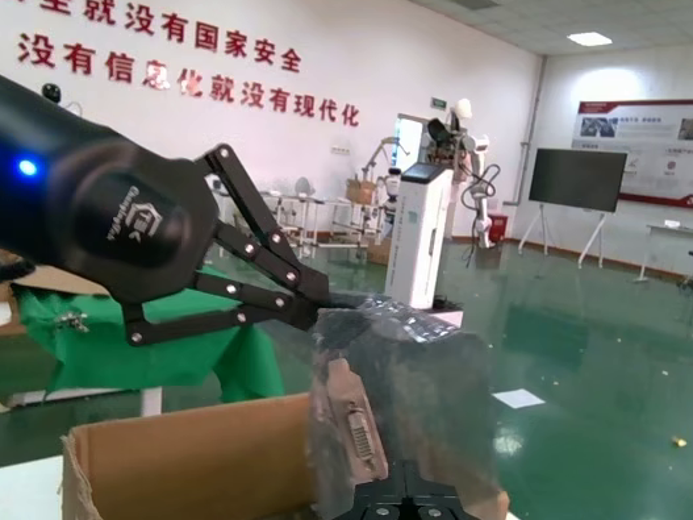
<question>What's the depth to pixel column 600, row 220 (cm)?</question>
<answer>673.8</answer>
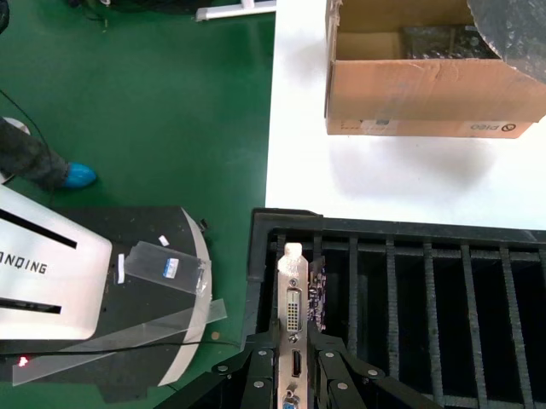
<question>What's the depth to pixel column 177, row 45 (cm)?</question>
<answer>160.9</answer>
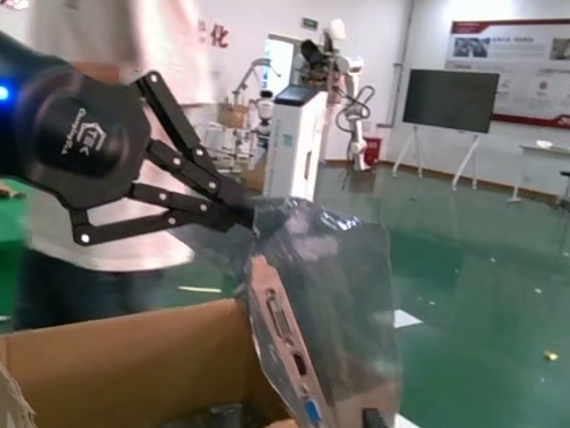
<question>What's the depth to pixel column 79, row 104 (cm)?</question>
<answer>29.0</answer>
